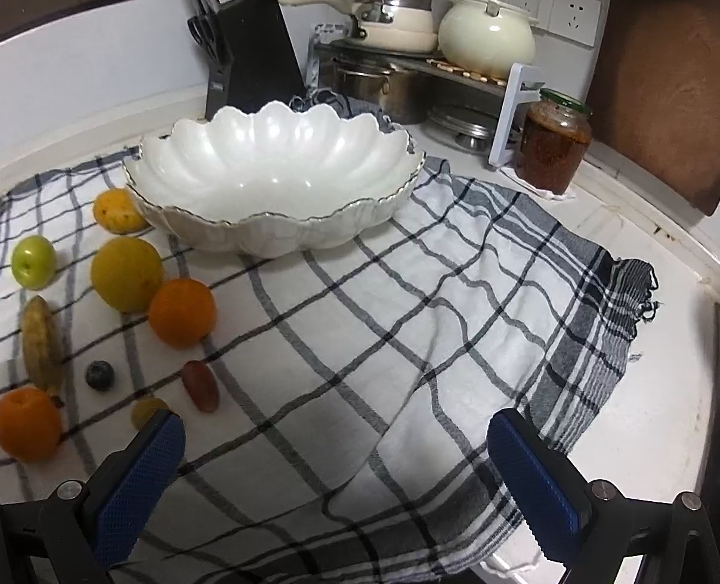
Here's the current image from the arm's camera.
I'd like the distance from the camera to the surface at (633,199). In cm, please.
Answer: Depth: 47.8 cm.
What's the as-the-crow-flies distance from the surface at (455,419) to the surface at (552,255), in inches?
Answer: It's about 9.3 in.
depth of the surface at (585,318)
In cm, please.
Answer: Around 28.8 cm.
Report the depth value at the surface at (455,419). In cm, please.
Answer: Roughly 21.1 cm.
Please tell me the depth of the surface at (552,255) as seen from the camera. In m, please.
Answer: The surface at (552,255) sits about 0.354 m away.
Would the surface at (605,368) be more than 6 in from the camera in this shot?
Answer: yes
